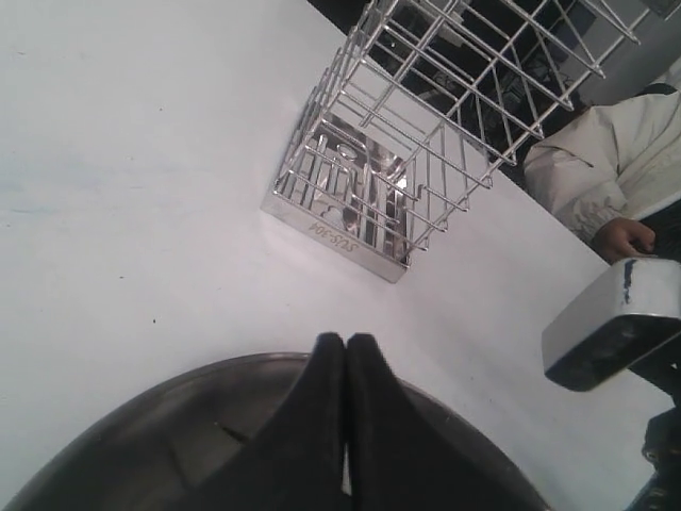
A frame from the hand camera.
Input: What is the distance between the camera and the spot at pixel column 53, row 374, in cm? Round it. Don't use digits.
Output: Eighteen centimetres
Input: If you stretched a string from the spot at pixel column 360, row 111 straight to the spot at pixel column 53, row 374, how long would it be, in cm? Round it. Don't use digits.
Output: Thirty-eight centimetres
Input: How far off is the spot at pixel column 195, row 244 from the spot at pixel column 115, row 102, in cm? Round it. Don't use digits.
Output: Eleven centimetres
Input: Determine whether the spot at pixel column 195, row 244 or the spot at pixel column 360, row 111 is closer to the camera.
Output: The spot at pixel column 195, row 244
Input: Find the real distance, not the image one, between the spot at pixel column 322, row 175 and the spot at pixel column 424, row 476. [cm] Round it. Don't use digits.
Output: Thirty-one centimetres
Input: So how far away from us is the spot at pixel column 166, row 266 in this picture, in cm? Round it. Don't use digits.
Output: Twenty-four centimetres
Input: What depth would a depth sensor at the camera report for the spot at pixel column 322, row 175, in cm? Round it. Don't use digits.
Output: Thirty-seven centimetres
Input: Depth reading at the spot at pixel column 115, row 102, in cm? Round it. Don't use digits.
Output: Thirty centimetres
